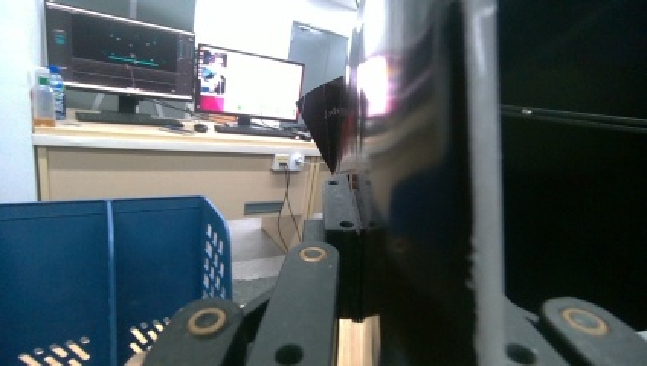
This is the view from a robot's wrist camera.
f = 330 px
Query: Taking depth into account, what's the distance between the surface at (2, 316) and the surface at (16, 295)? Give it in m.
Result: 0.02 m.
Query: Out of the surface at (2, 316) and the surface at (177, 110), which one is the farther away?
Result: The surface at (177, 110).
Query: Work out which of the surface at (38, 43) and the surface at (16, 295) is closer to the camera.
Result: The surface at (16, 295).
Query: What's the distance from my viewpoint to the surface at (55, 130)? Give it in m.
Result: 1.21 m.
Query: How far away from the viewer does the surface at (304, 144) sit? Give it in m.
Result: 1.81 m.
